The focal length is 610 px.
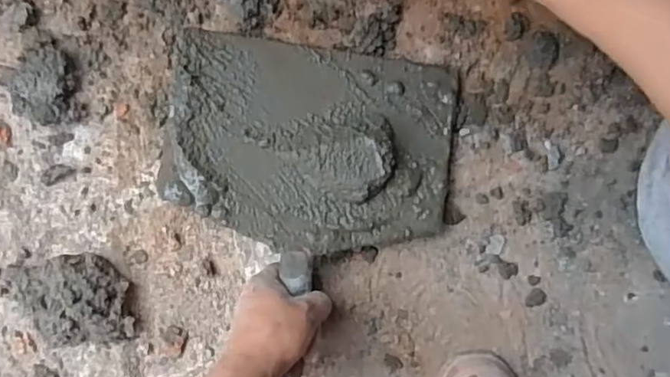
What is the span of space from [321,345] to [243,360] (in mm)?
146

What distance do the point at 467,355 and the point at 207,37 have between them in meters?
0.364

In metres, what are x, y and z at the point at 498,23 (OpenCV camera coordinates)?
(0.147, -0.149, 0.564)

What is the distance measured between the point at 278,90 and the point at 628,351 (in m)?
0.409

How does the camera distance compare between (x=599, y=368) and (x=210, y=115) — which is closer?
(x=210, y=115)

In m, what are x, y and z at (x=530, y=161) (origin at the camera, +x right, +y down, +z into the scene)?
(0.179, -0.025, 0.573)

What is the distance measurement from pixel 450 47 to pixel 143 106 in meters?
0.288

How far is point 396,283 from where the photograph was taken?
56.9cm

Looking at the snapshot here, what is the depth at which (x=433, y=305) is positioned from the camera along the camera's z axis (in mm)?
572

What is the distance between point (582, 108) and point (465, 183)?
0.128m

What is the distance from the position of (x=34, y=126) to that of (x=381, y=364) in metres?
0.392

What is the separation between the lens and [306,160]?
517 millimetres

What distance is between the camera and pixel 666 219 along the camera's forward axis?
0.508 m

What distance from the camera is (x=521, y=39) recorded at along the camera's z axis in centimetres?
56.6

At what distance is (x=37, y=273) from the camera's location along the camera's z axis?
0.537 m

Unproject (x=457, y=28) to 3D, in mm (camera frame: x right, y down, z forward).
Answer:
(110, -144, 562)

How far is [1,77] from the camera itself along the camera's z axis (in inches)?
21.68

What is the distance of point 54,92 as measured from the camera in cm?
54.2

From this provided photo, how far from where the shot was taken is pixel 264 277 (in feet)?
1.654
